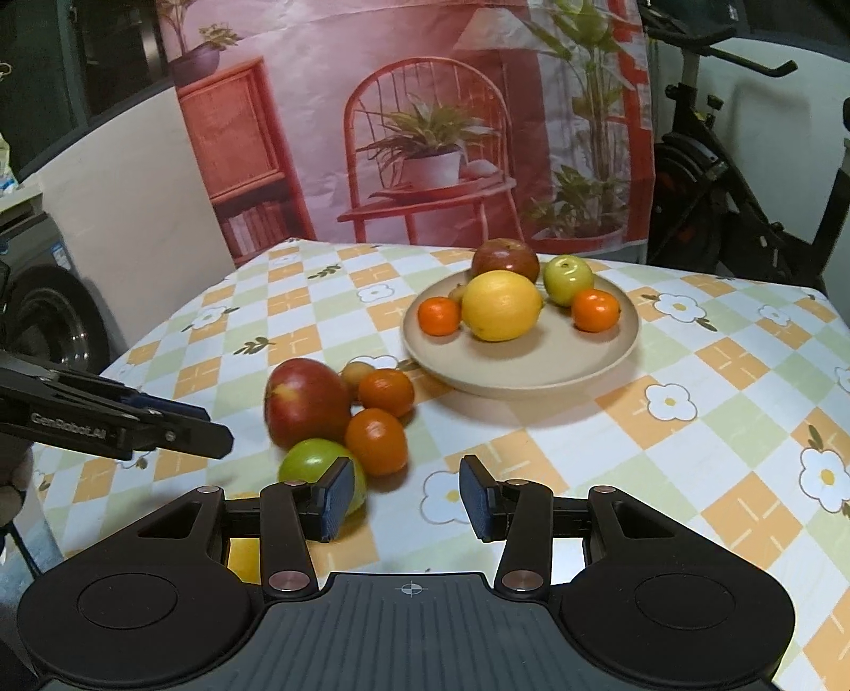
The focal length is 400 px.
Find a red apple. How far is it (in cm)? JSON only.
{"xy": [308, 402], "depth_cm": 23.3}
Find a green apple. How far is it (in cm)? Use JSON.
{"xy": [568, 274], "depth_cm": 31.9}
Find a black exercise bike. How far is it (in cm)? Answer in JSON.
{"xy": [710, 224], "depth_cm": 88.4}
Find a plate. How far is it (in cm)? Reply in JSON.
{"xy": [556, 356], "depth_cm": 29.1}
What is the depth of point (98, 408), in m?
0.129
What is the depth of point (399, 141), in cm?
81.1
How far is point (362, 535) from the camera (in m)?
0.209
